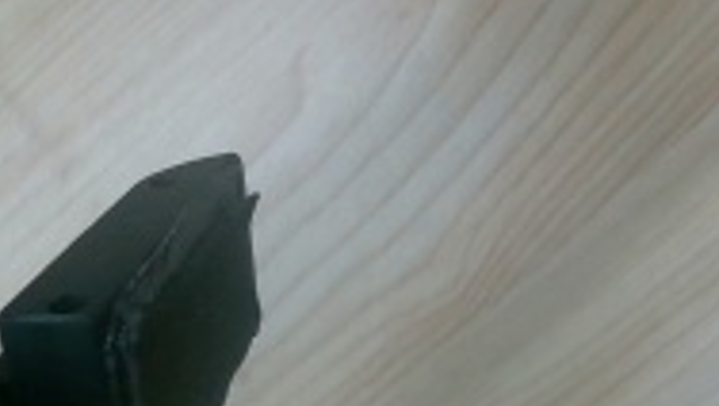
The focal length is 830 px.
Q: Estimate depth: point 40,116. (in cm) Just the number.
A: 24.8
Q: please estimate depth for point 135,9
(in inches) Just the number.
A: 9.7
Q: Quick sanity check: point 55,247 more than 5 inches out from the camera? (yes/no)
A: yes
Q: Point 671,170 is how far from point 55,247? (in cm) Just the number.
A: 16.5
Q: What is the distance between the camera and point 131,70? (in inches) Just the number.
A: 9.6
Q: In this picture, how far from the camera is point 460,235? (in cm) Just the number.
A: 21.0
